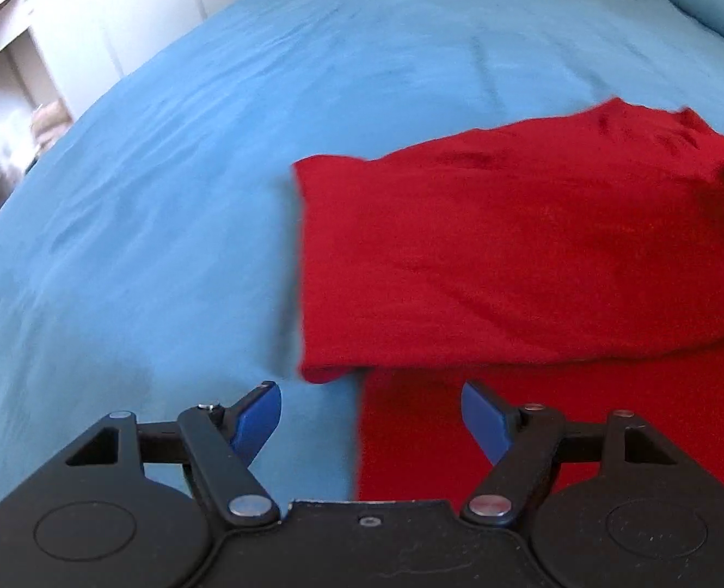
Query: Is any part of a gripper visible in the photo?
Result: Yes, part of a gripper is visible along the bottom edge.
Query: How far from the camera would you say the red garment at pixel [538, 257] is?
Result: 178mm.
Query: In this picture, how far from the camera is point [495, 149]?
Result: 236mm.
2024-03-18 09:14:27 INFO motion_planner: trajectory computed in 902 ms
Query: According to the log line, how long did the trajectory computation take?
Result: 902 ms
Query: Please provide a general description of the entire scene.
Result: A red piece of fabric, partly folded over, lies on a blue sheet covering a bed. A black gripper with two blue-padded fingers extends into view from the bottom edge. White furniture is partly visible in the upper left background.
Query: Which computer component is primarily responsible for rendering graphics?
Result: The graphics processing unit (GPU)
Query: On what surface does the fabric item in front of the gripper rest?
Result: A bed with a blue sheet
